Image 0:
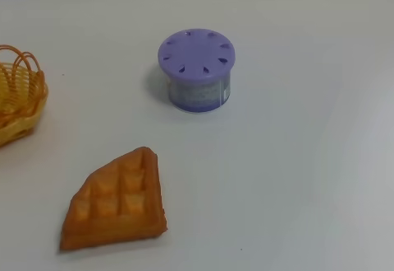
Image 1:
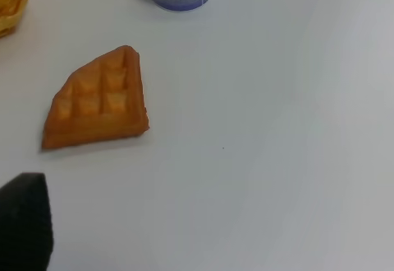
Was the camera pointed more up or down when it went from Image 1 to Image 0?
up
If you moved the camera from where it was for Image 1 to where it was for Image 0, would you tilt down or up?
up
